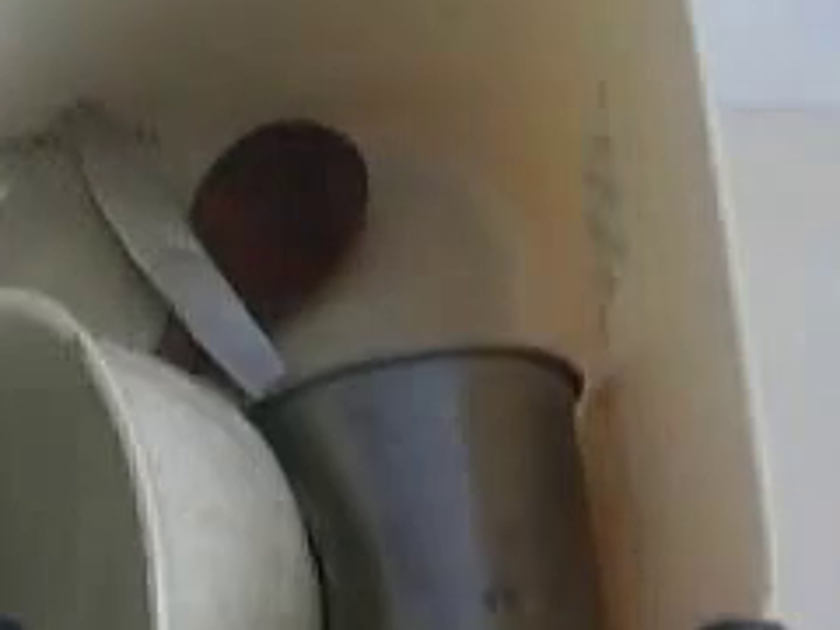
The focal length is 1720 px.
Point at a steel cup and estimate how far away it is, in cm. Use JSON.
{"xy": [456, 558], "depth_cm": 31.9}
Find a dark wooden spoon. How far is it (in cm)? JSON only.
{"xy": [281, 211], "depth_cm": 41.2}
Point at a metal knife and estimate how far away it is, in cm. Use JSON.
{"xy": [173, 281], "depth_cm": 42.2}
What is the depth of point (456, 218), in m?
0.43
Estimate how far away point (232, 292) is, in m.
0.42
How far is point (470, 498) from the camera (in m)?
0.32
